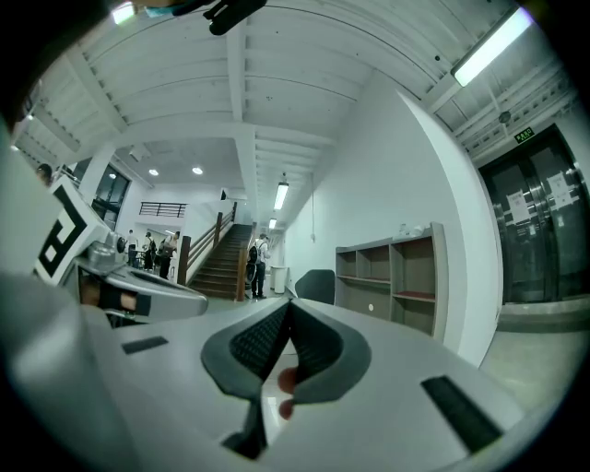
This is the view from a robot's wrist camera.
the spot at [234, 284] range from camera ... 2.96m
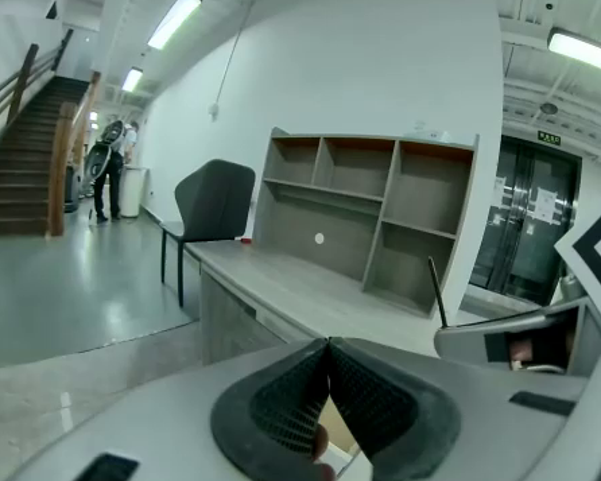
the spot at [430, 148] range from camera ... 0.55m
